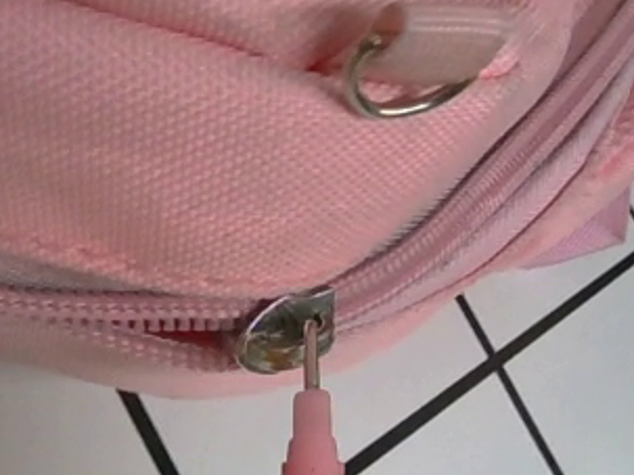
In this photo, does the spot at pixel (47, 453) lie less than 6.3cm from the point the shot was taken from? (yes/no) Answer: No
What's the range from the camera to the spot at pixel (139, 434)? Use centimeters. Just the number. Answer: 16.3
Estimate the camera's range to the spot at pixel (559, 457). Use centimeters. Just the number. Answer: 22.7
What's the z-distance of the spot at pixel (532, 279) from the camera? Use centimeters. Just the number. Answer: 24.9
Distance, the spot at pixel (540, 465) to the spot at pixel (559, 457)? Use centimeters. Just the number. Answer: 0.8
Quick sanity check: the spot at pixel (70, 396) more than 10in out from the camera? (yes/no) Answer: No
